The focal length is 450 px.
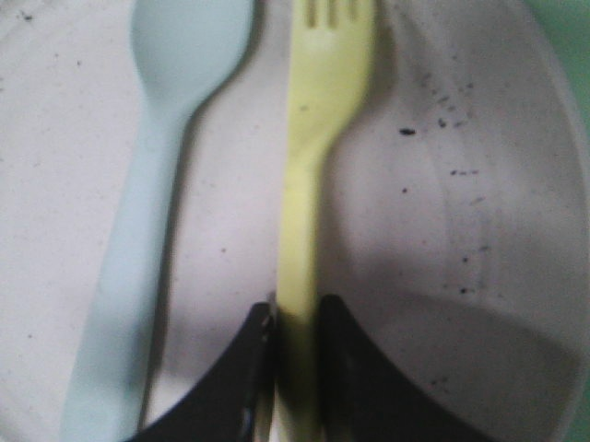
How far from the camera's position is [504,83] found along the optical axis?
11.9 cm

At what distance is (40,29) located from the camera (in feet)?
0.422

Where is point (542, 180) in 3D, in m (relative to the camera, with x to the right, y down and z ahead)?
(0.065, -0.008, 0.119)

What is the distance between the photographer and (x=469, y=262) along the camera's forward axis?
122mm

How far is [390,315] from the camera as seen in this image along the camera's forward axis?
0.124 metres

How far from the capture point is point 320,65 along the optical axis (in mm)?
112

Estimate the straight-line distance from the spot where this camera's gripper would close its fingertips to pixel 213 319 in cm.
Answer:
2.8

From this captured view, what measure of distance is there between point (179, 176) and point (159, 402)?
64 millimetres

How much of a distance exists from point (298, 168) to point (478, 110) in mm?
51

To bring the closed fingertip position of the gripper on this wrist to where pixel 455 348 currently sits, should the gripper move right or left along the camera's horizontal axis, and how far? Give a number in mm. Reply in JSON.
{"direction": "right", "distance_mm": 40}

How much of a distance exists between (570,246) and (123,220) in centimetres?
11.8

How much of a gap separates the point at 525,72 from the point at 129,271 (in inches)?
4.60

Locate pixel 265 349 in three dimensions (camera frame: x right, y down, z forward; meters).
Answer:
(-0.005, 0.027, 0.089)

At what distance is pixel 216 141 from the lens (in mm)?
126

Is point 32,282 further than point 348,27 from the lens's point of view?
Yes

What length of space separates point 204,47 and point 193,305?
2.76 inches

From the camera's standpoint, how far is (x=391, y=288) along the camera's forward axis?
0.408ft

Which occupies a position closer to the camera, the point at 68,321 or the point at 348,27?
the point at 348,27

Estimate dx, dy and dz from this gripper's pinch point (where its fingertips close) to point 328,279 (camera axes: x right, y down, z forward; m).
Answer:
(0.007, -0.013, 0.010)

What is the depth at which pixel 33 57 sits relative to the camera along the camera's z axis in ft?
0.426

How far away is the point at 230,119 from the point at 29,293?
3.03 inches

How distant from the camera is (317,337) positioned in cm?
10.8

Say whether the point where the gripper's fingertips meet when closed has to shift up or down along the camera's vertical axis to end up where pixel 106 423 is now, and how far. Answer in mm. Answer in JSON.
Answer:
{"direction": "down", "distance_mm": 26}

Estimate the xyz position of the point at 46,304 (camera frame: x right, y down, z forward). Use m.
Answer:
(-0.071, 0.027, 0.132)
